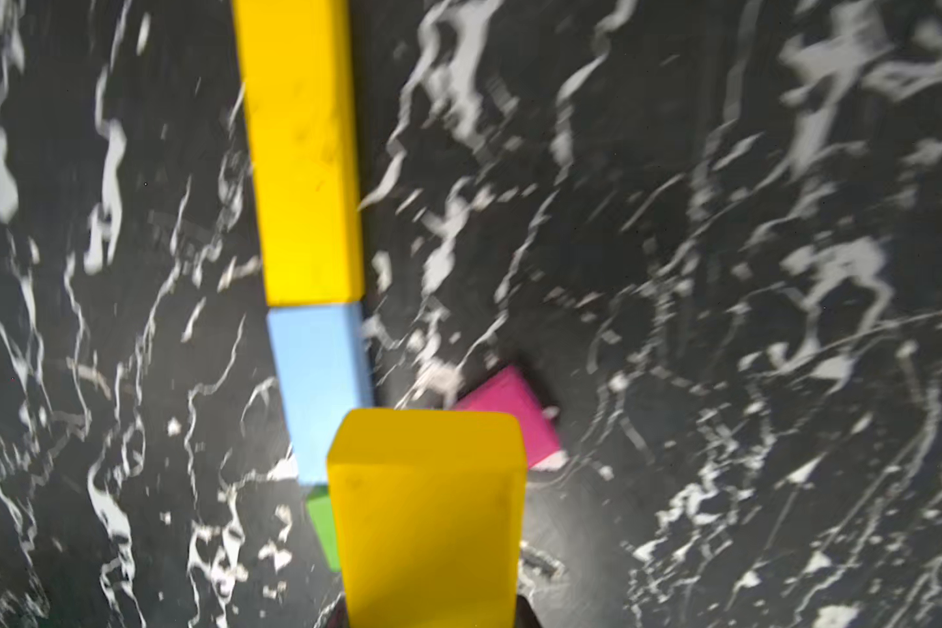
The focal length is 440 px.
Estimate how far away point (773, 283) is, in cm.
13.3
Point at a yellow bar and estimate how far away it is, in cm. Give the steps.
Location: (288, 6)
Edge pixels: (249, 140), (354, 134)
Apparent span = √((354 − 249)² + (140 − 134)²) = 105 px
True span ≈ 3.3 cm
Depth = focal length × true span ÷ apparent span = 440 × 3.3 ÷ 105 = 13.8 cm
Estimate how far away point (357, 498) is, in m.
0.064
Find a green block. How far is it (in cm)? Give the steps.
Location: (319, 516)
Edge pixels: (314, 487), (334, 571)
Apparent span = √((334 − 314)² + (571 − 487)²) = 86 px
True span ≈ 3.2 cm
Depth = focal length × true span ÷ apparent span = 440 × 3.2 ÷ 86 = 16.4 cm
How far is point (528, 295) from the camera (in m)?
0.146
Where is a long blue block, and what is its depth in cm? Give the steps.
Location: (314, 335)
Edge pixels: (282, 398), (370, 386)
Apparent span = √((370 − 282)² + (398 − 386)²) = 89 px
True span ≈ 3.2 cm
Depth = focal length × true span ÷ apparent span = 440 × 3.2 ÷ 89 = 15.8 cm
